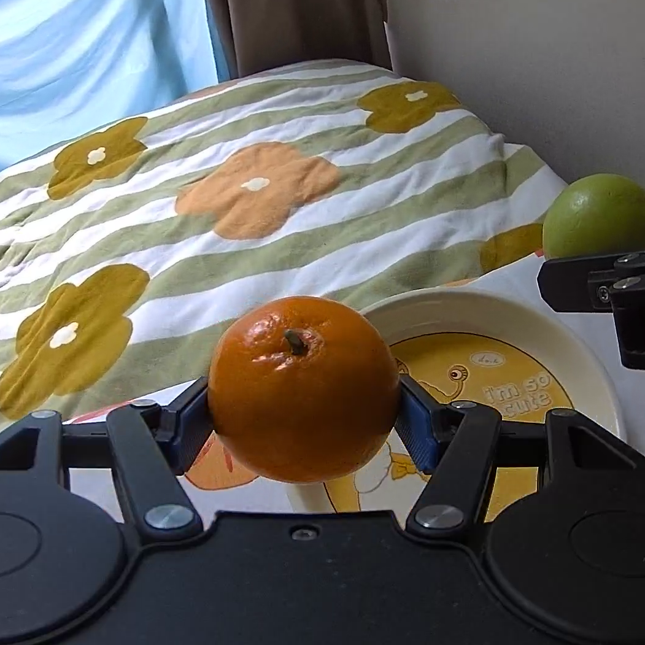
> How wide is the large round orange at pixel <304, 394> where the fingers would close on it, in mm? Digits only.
53
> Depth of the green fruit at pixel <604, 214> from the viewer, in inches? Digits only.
5.1
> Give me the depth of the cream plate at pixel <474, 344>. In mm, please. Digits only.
293
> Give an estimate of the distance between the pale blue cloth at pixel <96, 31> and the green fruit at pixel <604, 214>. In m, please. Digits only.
1.454
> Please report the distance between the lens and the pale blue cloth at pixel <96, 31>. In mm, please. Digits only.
1139
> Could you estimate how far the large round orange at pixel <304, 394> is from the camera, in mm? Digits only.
114
